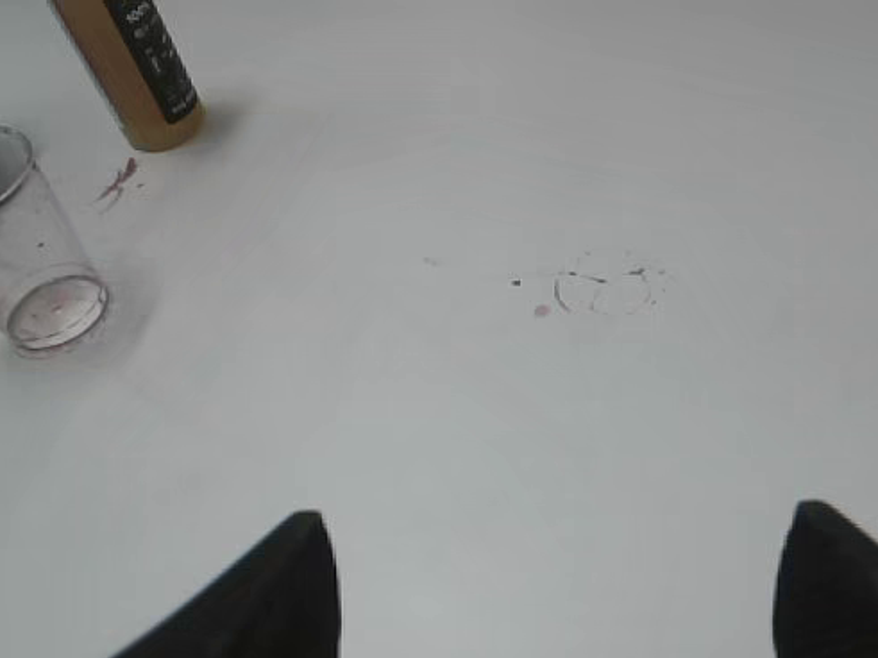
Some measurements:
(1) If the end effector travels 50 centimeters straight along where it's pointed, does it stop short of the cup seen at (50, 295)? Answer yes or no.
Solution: no
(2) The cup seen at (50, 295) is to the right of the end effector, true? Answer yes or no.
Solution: no
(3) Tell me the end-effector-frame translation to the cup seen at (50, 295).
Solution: left by 24.2 centimeters; down by 6.0 centimeters; forward by 32.0 centimeters
